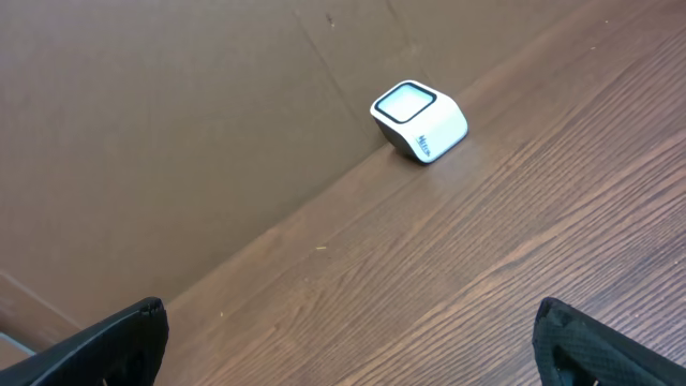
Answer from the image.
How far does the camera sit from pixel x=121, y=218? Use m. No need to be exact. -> 0.61 m.
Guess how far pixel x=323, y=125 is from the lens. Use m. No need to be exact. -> Approximately 0.62 m.
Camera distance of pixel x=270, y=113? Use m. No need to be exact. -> 0.59 m or so.
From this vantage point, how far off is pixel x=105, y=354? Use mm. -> Pixel x=105, y=354 sits about 71 mm away.
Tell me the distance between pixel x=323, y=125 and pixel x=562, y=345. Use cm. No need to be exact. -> Approximately 57 cm.
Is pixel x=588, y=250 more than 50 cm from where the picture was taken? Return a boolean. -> False
